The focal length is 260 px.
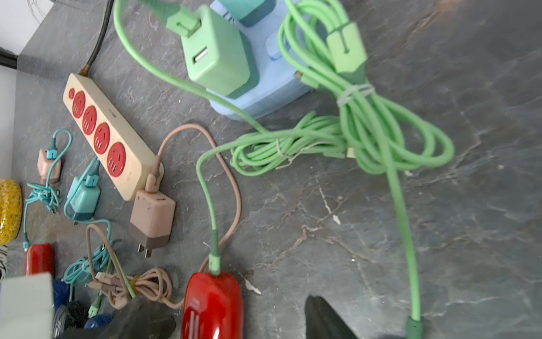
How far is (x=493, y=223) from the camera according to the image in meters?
0.150

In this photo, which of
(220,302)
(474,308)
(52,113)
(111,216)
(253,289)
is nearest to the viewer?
(474,308)

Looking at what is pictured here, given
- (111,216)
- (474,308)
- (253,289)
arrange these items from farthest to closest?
(111,216) > (253,289) > (474,308)

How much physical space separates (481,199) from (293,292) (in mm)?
119

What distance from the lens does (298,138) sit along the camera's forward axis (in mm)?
170

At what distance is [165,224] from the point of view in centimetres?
24.8

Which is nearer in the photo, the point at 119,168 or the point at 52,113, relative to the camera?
the point at 119,168

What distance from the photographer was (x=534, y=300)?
14.2 centimetres

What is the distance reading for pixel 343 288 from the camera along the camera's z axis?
181mm

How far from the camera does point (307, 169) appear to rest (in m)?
0.196

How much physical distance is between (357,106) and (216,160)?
0.455ft

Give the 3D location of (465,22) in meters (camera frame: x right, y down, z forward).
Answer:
(0.102, -0.074, 0.159)

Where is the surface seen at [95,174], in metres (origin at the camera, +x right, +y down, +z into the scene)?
(-0.240, 0.006, 0.326)

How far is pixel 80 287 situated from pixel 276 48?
1.318ft

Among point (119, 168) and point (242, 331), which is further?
point (119, 168)

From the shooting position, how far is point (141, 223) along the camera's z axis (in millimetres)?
244

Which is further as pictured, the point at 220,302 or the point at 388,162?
the point at 220,302

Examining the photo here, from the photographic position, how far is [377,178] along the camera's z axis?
17.5cm

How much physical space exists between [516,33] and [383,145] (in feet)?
0.303

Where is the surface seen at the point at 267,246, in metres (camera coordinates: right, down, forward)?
(-0.004, 0.055, 0.208)

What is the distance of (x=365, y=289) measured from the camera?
0.175m

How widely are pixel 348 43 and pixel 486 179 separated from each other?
93mm

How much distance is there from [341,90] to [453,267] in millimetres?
103
